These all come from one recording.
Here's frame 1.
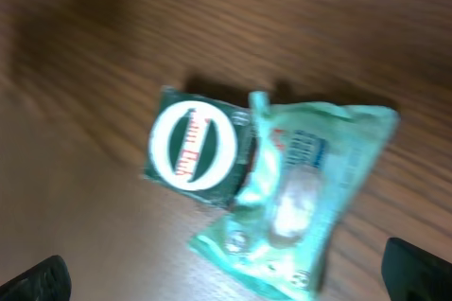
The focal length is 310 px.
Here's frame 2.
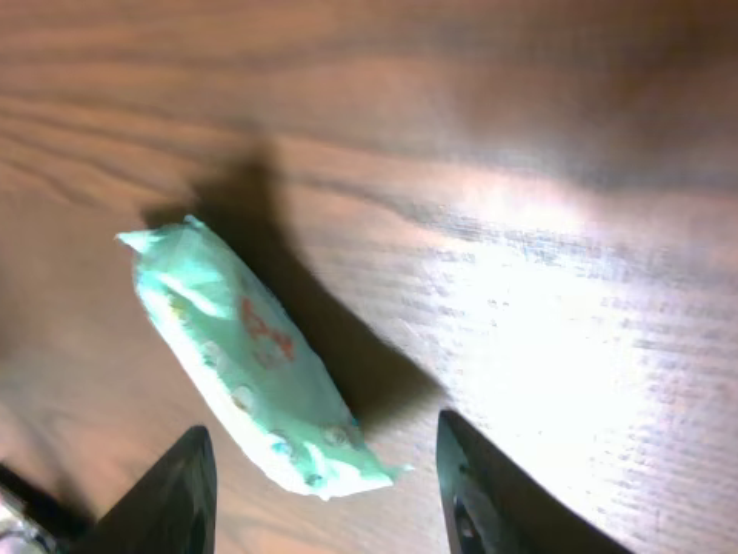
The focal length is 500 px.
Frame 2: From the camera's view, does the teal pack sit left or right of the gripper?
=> left
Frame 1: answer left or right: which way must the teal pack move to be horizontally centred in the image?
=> left
